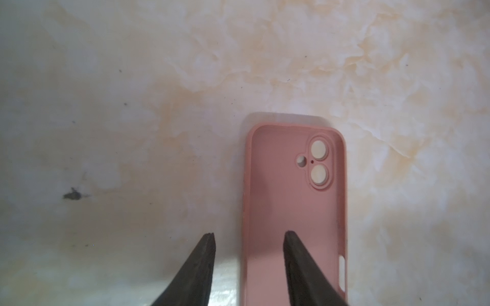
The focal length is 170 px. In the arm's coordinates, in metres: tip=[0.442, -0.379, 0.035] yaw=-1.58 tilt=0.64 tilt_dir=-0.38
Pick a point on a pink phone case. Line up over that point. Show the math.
Pink phone case: pixel (294, 212)
Spot straight below the gripper: (238, 231)
Error right in the image ≈ 0.042 m
Error up in the image ≈ 0.009 m
Image right, in the arm's axes = (cos(yaw), sin(yaw)) = (cos(-1.58), sin(-1.58)) = (-0.009, -1.000)
Image up, in the arm's axes = (-sin(yaw), cos(yaw)) = (1.000, -0.009)
Move = error right * image right + error up * image up = 0.042 * (-0.009, -1.000) + 0.009 * (1.000, -0.009) = (0.009, -0.042) m
Goal = tip + move = (0.442, -0.379) + (0.009, -0.042) = (0.451, -0.421) m
Length of the move = sqrt(0.009^2 + (-0.042)^2) = 0.043 m
Lined up to begin with (within 0.02 m)? 0.043 >= 0.02, so no
